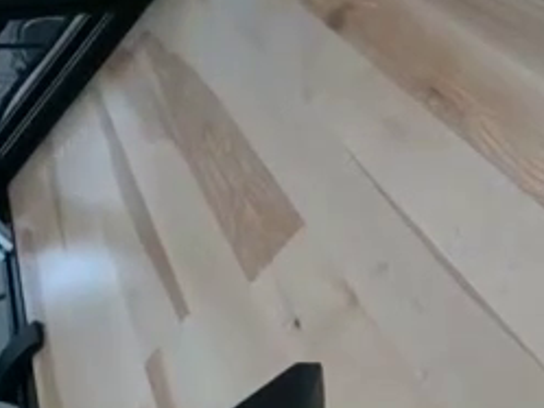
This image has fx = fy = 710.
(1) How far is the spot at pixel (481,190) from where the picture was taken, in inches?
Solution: about 12 inches
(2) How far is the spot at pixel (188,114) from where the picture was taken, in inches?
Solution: about 22 inches
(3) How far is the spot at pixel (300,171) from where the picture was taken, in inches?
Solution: about 16 inches
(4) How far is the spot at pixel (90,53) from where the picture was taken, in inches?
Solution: about 29 inches
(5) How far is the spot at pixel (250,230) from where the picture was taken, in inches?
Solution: about 17 inches
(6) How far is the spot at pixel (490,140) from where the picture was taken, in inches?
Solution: about 13 inches
